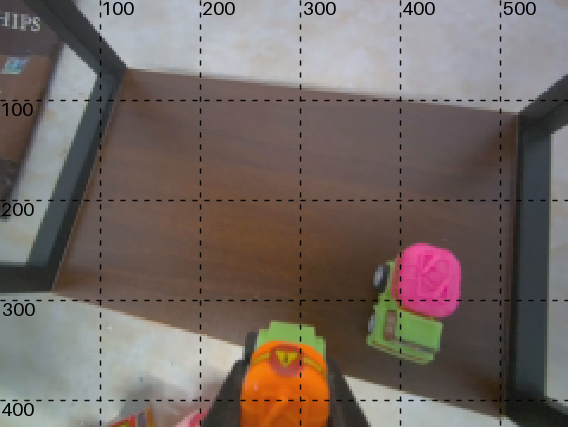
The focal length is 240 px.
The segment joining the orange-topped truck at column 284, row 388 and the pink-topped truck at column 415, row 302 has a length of 70 mm.
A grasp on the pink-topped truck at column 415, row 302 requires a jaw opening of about 39 mm.
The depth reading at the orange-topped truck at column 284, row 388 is 62 mm.
